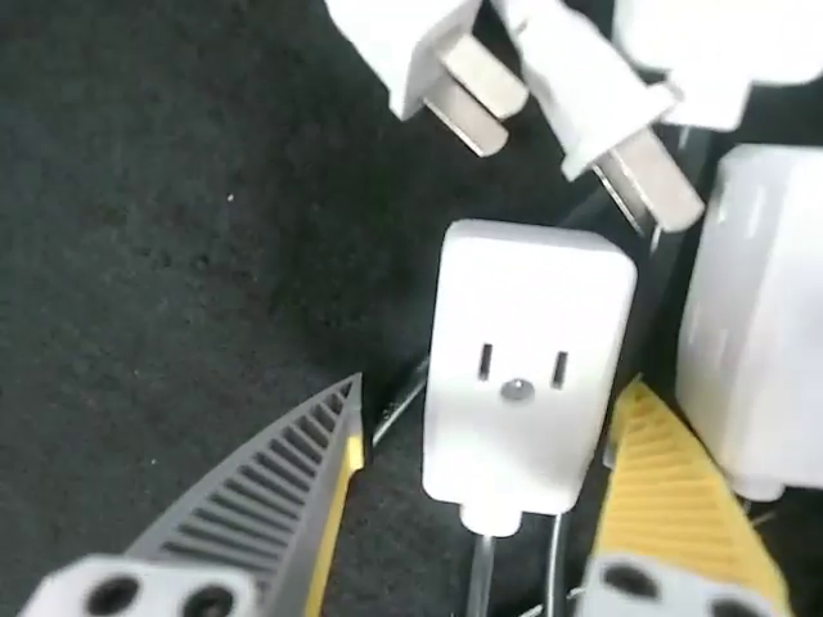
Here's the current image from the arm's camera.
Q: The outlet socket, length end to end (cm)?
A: 6.6 cm
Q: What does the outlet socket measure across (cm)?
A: 3.5 cm
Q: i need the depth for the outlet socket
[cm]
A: 10.9 cm
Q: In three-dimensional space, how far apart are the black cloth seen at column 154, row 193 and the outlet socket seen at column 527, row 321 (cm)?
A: 10.0 cm
